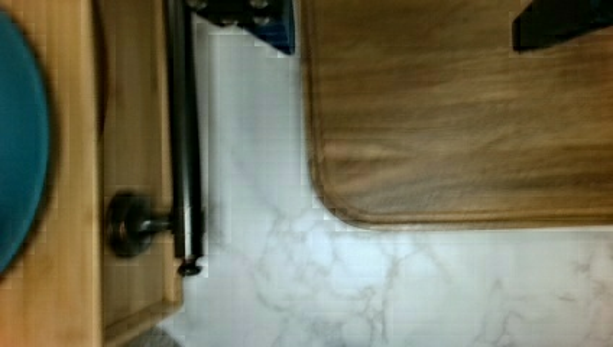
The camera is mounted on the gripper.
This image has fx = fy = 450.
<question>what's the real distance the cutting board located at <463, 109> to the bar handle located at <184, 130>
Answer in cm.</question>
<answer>Roughly 22.3 cm in a straight line.</answer>
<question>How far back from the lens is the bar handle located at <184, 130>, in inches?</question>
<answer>Close to 12.6 in.</answer>
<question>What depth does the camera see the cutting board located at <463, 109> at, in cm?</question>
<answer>The cutting board located at <463, 109> sits about 36.9 cm away.</answer>
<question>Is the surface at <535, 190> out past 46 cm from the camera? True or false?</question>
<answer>false</answer>
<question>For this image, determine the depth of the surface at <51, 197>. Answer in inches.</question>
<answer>That's 11.3 in.</answer>
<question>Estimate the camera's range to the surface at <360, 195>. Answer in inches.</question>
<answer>It's 14.8 in away.</answer>
